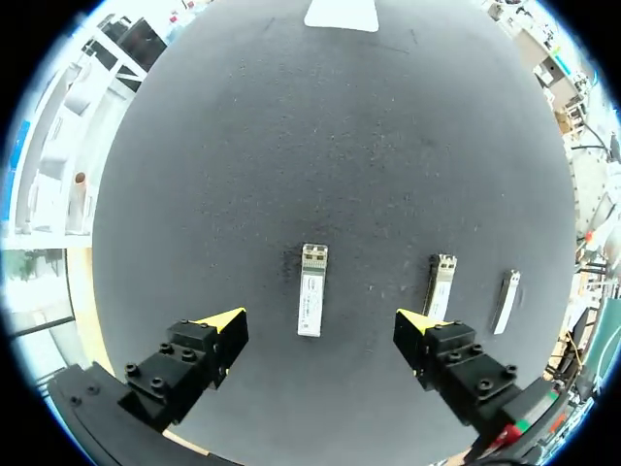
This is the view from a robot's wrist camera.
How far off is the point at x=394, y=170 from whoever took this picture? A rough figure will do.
12 centimeters
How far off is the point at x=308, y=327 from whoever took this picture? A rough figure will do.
12 centimeters
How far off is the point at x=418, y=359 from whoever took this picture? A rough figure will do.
7 centimeters
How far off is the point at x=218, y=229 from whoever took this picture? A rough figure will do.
12 centimeters
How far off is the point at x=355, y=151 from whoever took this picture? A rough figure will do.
12 centimeters
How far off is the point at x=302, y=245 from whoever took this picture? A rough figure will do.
12 centimeters
